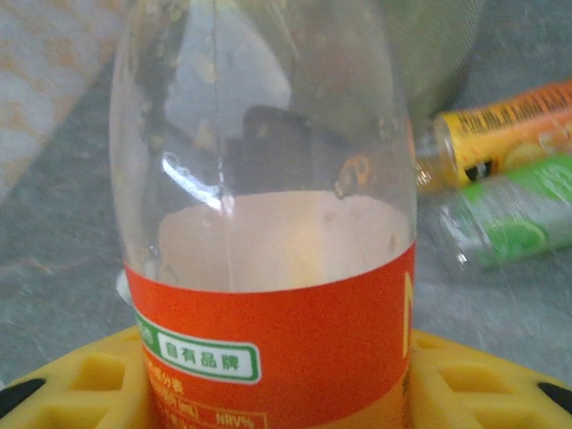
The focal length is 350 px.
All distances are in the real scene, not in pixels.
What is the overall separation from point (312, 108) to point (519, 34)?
1.339ft

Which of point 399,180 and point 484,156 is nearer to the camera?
point 399,180

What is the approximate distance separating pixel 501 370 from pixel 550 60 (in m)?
0.38

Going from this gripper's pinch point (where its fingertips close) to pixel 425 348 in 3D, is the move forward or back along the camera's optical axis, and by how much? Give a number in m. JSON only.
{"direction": "back", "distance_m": 0.020}

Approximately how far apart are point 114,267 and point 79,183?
0.544 ft

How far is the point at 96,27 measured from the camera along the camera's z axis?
65.3cm

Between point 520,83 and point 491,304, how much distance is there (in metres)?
0.21

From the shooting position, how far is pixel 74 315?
15.68 inches

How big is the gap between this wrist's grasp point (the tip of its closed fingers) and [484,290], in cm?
23.4

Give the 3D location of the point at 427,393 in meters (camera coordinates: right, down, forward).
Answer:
(0.024, 0.031, 0.059)

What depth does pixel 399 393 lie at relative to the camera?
0.06 m

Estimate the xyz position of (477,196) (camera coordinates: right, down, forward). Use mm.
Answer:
(133, -11, 245)

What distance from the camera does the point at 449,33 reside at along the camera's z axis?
252mm

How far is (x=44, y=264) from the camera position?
451 millimetres

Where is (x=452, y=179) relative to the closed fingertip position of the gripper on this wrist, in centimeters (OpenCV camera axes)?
(12.7, -6.1, 17.9)

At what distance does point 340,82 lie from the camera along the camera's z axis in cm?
6.2

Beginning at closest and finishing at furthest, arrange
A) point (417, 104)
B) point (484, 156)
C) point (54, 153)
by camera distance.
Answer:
point (484, 156) → point (417, 104) → point (54, 153)

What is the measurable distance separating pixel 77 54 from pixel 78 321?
1.664ft

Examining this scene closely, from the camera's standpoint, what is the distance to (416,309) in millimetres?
281

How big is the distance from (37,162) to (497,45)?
2.147 ft

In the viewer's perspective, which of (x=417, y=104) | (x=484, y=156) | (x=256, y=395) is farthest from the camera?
(x=417, y=104)

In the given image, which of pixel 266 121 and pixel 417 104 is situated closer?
pixel 266 121

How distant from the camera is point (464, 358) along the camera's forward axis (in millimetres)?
67

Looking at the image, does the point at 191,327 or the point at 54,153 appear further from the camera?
the point at 54,153

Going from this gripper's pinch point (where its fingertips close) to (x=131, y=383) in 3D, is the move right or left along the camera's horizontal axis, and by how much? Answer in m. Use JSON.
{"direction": "left", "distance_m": 0.028}

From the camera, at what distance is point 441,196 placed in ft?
0.85

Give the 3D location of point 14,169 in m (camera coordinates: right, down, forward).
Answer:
(-0.488, -0.075, 0.614)
